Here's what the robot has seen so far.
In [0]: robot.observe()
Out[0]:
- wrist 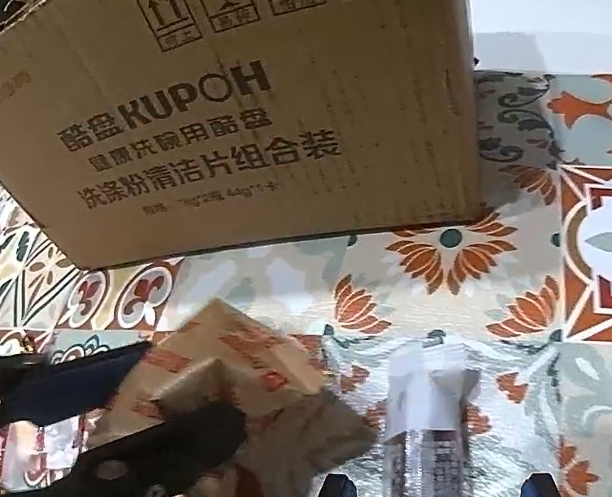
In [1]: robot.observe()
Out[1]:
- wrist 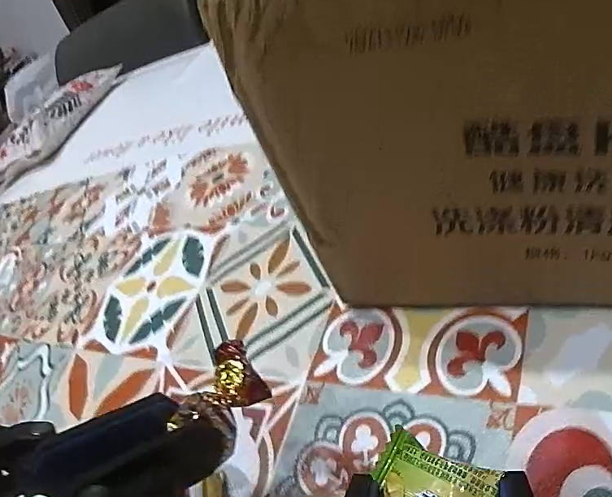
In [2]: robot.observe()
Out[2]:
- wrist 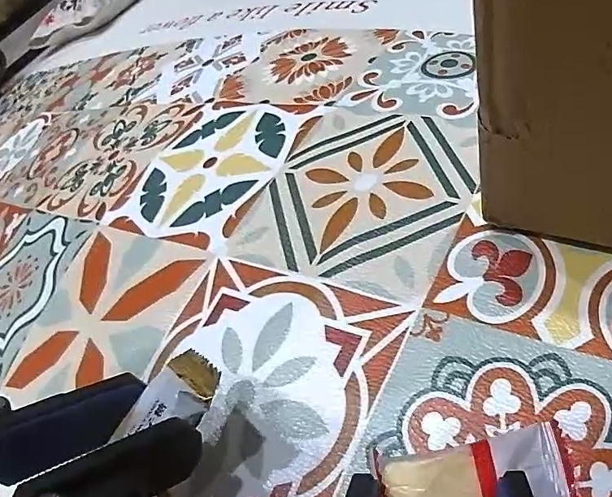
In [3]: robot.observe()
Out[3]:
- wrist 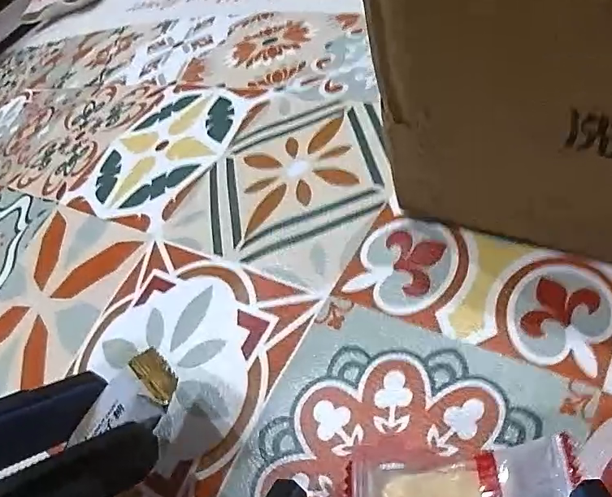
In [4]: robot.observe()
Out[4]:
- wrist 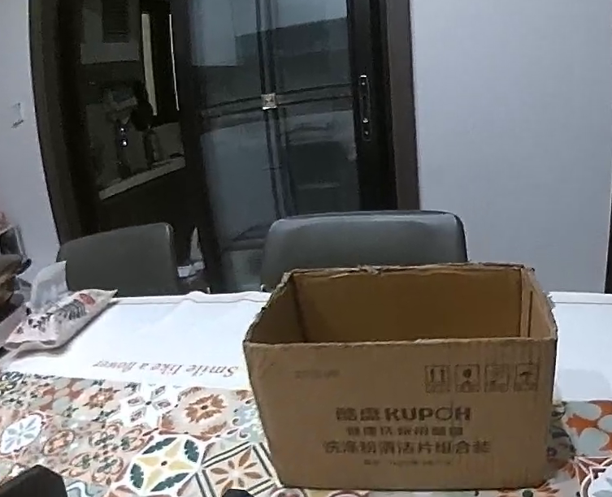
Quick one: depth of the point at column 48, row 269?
Around 91.4 cm.
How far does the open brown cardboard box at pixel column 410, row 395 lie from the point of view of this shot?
Around 35.2 cm.
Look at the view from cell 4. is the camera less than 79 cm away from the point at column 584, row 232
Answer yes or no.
No.
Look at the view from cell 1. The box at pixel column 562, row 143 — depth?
Around 13.0 cm.
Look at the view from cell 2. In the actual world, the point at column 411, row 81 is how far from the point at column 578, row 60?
Around 15.8 cm.
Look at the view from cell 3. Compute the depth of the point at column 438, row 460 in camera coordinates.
Around 12.1 cm.
